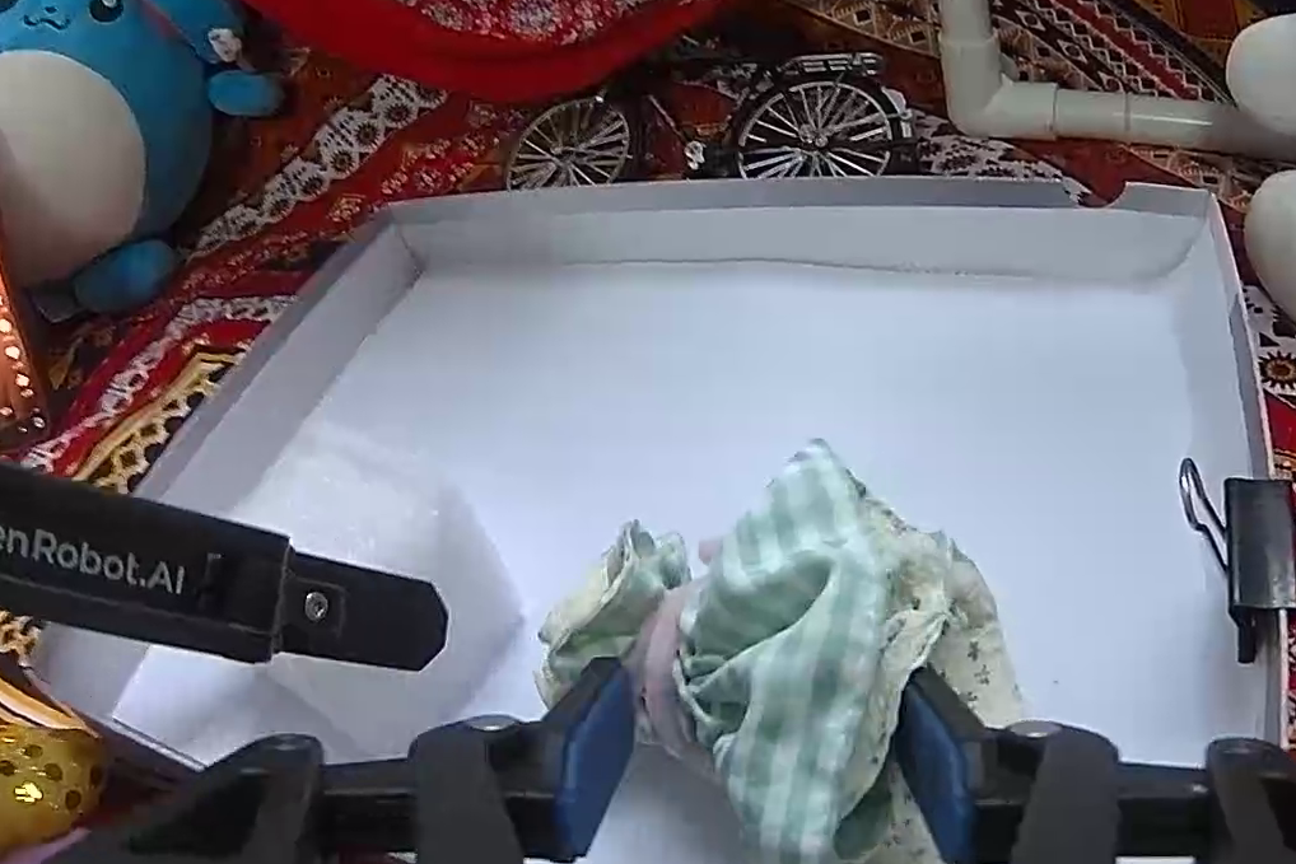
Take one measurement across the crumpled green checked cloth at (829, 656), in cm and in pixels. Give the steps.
True span ≈ 5.2 cm
Opposite edges: (719, 785), (937, 532)
Span in pixels = √((937 − 719)² + (785 − 532)²) = 334 px
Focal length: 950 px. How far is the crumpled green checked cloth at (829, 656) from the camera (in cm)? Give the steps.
Distance from the camera = focal length × true span ÷ span in pixels = 950 × 5.2 ÷ 334 = 14.8 cm
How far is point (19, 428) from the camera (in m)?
0.345
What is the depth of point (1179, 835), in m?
0.083
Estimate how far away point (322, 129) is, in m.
0.444
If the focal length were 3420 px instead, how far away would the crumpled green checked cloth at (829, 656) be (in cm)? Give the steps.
Distance from the camera = focal length × true span ÷ span in pixels = 3420 × 5.2 ÷ 334 = 53.2 cm
